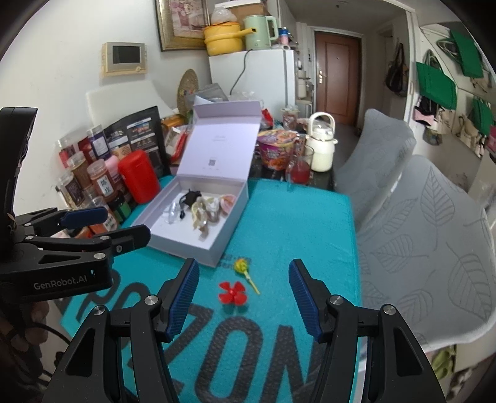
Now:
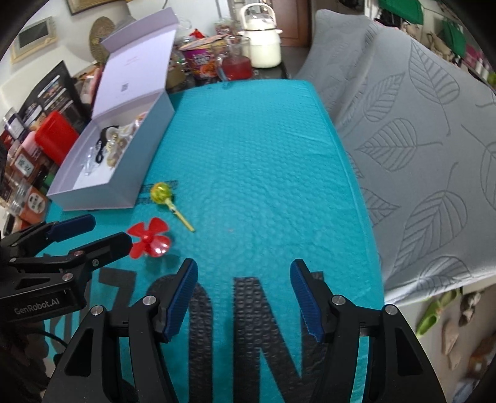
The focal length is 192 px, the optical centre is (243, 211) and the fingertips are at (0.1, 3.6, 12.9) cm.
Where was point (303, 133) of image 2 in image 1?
[335, 243]
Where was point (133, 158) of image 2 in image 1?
[223, 234]
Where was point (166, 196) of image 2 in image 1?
[245, 269]
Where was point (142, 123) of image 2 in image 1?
[231, 209]
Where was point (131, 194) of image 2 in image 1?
[216, 258]
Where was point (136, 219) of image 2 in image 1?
[219, 276]
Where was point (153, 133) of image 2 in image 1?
[236, 216]
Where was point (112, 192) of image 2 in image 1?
[206, 254]
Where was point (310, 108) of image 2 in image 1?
[344, 223]
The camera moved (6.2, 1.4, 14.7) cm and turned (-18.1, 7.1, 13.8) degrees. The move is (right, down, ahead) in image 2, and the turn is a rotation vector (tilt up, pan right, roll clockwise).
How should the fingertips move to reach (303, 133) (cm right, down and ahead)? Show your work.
Same point in image 1: (335, 243)
Lens distortion: too large to triangulate
Estimated depth ≈ 24.3 cm
Right of the camera ≈ 8.4 cm
Down from the camera ≈ -11.0 cm
From the fingertips = (right, down, depth) - fingertips = (8.4, -11.0, 24.3) - (0.1, 3.6, 12.9) = (8.3, -14.6, 11.4) cm
Between the fingers? no
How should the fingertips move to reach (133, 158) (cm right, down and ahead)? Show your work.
Same point in image 1: (223, 234)
Lens distortion: too large to triangulate
Estimated depth ≈ 22.7 cm
Right of the camera ≈ -15.3 cm
Down from the camera ≈ -7.4 cm
From the fingertips = (right, down, depth) - fingertips = (-15.3, -7.4, 22.7) - (0.1, 3.6, 12.9) = (-15.4, -11.0, 9.8) cm
Between the fingers? no
